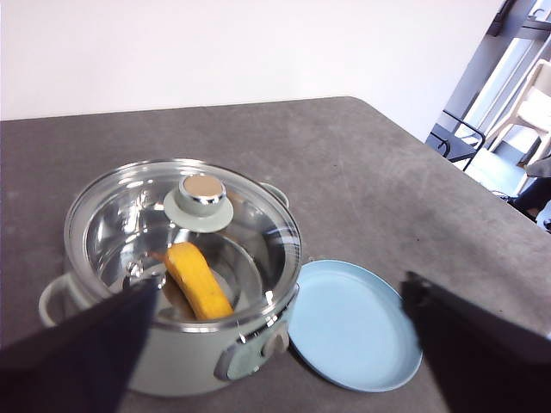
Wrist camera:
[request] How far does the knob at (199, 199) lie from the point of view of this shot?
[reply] 373 mm.
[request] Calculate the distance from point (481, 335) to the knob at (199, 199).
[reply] Roughly 311 mm in a straight line.
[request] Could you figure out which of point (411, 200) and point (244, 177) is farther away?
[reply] Looks like point (411, 200).
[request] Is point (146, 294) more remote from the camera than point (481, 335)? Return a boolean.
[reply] True
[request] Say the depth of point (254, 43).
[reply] Looks like 886 mm.
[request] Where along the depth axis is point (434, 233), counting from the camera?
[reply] It's roughly 763 mm from the lens.
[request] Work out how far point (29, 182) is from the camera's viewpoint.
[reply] It's roughly 594 mm from the lens.
